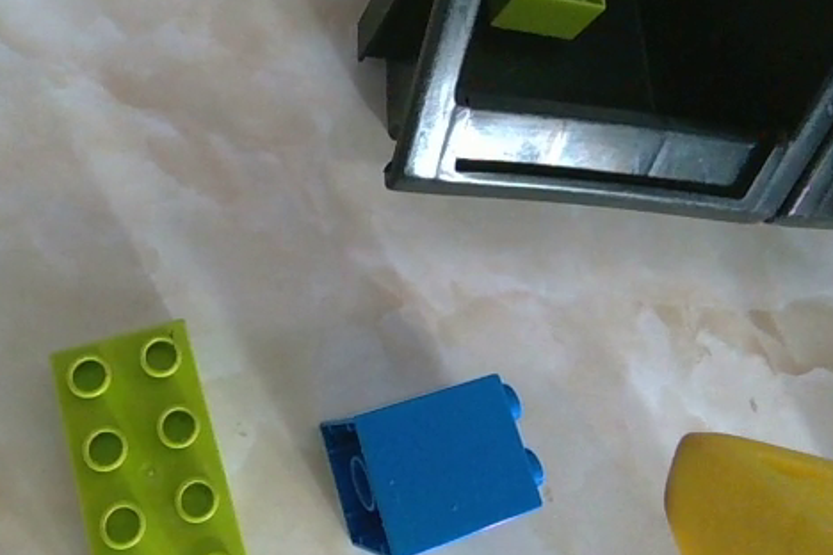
Operator: Toward which side of the frame must the black bin at (x=593, y=143) be moved to get to the green brick at (x=152, y=472)? Say left or right.
Robot: left
Operator: On screen, is the green brick at (x=152, y=472) positioned down or up compared with the black bin at (x=593, y=143)?
Robot: down
Operator: Picture the gripper moving 7 centimeters forward the way it points: would its fingertips end up short of the green brick at (x=152, y=472)?
Robot: no
Operator: Moving 16 centimeters along the pointing direction, do the gripper's fingertips overshoot the black bin at (x=593, y=143)?
Robot: yes
